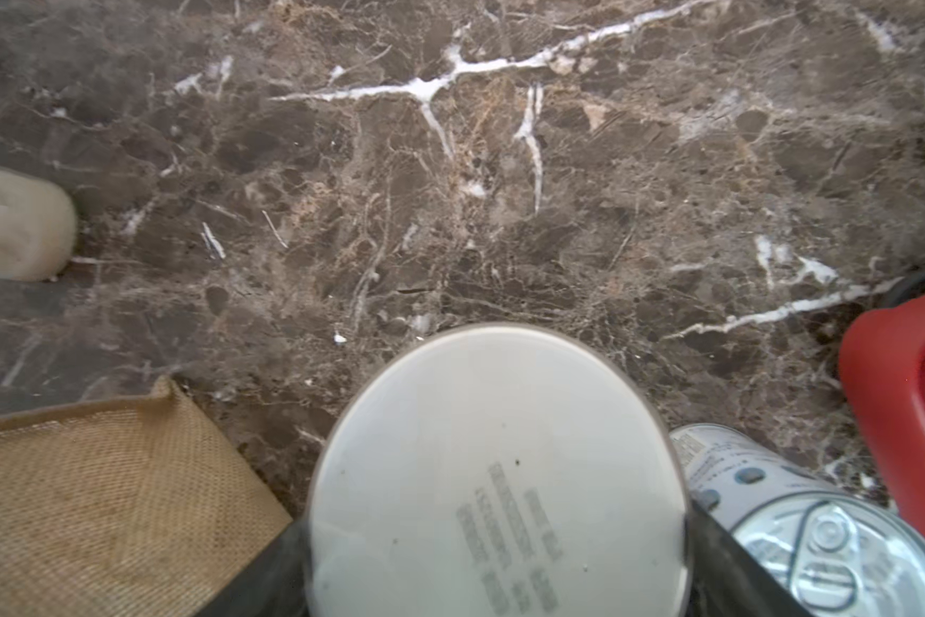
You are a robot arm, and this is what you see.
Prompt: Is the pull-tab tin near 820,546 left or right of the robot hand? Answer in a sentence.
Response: To line up with the pull-tab tin near 820,546, the gripper must shift right.

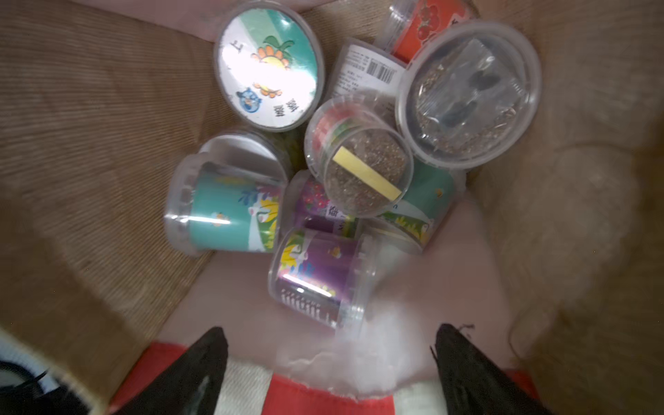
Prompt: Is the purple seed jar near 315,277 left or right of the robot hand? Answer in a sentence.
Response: To line up with the purple seed jar near 315,277, the gripper must shift left.

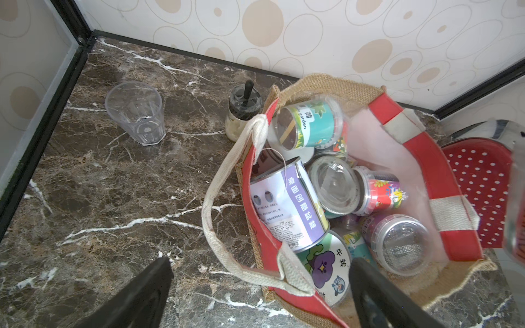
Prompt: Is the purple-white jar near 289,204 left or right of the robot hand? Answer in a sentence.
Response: To line up with the purple-white jar near 289,204, the gripper must shift right.

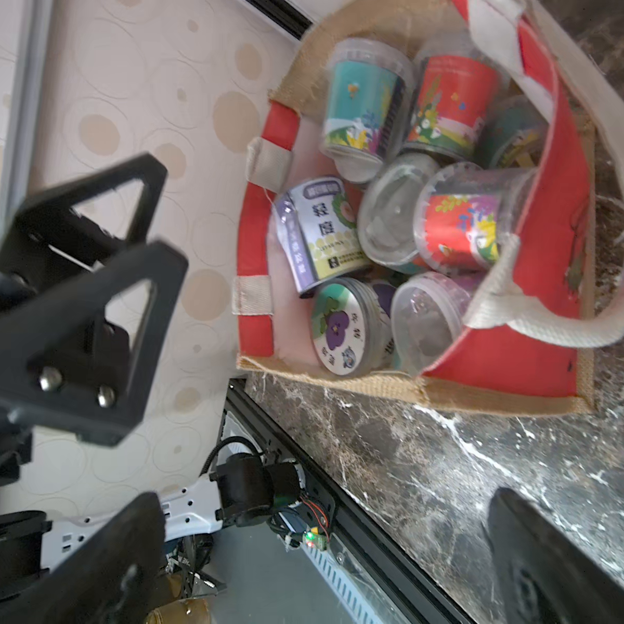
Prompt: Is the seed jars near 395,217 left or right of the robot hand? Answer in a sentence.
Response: To line up with the seed jars near 395,217, the gripper must shift right.

